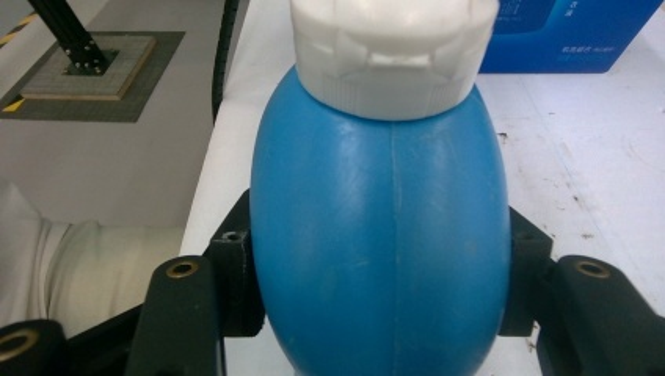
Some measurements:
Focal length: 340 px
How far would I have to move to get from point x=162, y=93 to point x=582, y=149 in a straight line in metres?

1.344 m.

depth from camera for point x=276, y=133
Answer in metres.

0.070 m.

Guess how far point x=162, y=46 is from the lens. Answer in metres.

1.456 m.

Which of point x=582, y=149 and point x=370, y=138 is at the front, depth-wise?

Point x=370, y=138.

